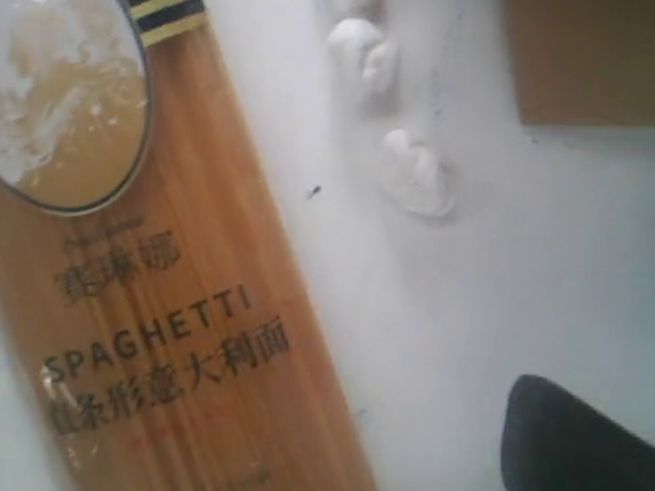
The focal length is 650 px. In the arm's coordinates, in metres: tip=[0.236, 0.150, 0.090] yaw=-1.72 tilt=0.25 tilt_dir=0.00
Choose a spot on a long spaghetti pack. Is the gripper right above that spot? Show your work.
Long spaghetti pack: at (173, 346)
Going straight down, the gripper lands at: (252, 332)
Offset right in the picture: about -0.022 m
Offset up in the picture: about -0.003 m
Picture right, in the arm's axes = (cos(yaw), sin(yaw)) = (cos(-1.72), sin(-1.72)) = (-0.149, -0.989)
Picture up, in the arm's axes = (-sin(yaw), cos(yaw)) = (0.989, -0.149)
Move = offset right * picture right + offset up * picture up = -0.022 * (-0.149, -0.989) + (-0.003) * (0.989, -0.149) = (0.000, 0.022) m
Target = tip + move = (0.236, 0.150) + (0.000, 0.022) = (0.236, 0.172) m
Length of the move = sqrt(0.000^2 + 0.022^2) = 0.022 m
Lined up (within 0.02 m)? 0.022 >= 0.02, so no
